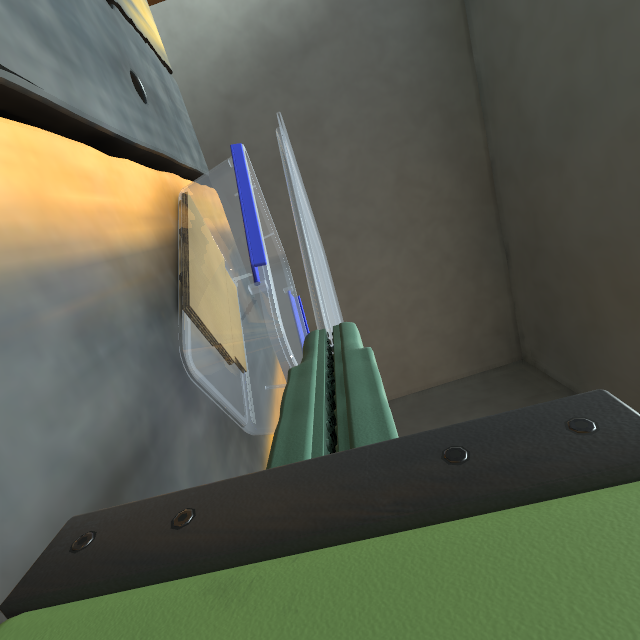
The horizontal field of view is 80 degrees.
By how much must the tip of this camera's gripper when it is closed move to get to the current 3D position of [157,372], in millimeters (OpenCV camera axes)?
(-101, 16, 31)

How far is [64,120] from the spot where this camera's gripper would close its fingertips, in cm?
20.6

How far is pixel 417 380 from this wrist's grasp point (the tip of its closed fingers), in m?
4.862

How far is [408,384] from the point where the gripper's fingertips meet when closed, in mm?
4849

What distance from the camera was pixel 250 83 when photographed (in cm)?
381.6

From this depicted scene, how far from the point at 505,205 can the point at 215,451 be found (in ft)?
15.169

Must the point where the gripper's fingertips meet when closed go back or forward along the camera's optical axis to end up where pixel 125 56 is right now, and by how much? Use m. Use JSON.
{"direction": "forward", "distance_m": 0.152}

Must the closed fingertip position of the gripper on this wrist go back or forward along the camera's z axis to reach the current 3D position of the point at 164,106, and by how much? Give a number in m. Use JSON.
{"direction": "forward", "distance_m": 0.234}

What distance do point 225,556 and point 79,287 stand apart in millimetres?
153

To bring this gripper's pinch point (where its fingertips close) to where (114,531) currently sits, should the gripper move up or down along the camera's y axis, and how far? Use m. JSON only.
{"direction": "down", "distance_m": 0.026}

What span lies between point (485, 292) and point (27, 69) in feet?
16.041

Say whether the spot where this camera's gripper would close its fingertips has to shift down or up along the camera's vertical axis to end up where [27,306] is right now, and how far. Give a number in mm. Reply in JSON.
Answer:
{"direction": "up", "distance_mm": 19}

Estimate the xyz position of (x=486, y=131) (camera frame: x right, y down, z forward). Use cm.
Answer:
(179.8, -203.6, 406.6)

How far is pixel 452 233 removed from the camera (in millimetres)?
4352

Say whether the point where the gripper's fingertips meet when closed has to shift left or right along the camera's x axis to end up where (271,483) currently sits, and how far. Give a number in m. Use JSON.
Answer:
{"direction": "left", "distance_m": 0.017}

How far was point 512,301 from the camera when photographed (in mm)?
4621

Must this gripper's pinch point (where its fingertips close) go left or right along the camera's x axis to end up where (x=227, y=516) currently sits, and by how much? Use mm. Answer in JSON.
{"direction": "left", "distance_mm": 24}

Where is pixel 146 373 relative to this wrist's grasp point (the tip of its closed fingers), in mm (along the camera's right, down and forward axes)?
(-102, 15, 18)

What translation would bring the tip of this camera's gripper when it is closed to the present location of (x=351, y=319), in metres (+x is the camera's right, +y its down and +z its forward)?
(0.373, -0.020, 4.364)

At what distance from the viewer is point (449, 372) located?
4823 mm
